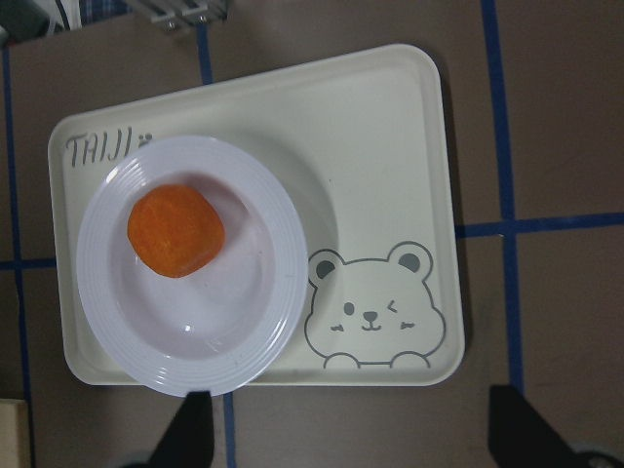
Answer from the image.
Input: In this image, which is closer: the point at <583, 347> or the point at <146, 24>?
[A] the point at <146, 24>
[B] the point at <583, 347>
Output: B
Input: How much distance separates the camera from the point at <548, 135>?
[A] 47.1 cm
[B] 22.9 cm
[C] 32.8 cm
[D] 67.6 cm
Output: C
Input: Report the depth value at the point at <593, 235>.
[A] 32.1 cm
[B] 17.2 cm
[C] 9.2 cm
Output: A
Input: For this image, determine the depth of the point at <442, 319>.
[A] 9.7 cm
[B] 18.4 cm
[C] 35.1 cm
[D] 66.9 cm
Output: C
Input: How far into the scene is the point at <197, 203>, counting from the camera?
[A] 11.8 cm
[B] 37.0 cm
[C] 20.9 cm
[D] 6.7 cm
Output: B
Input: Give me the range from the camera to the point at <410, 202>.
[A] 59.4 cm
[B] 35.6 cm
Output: B
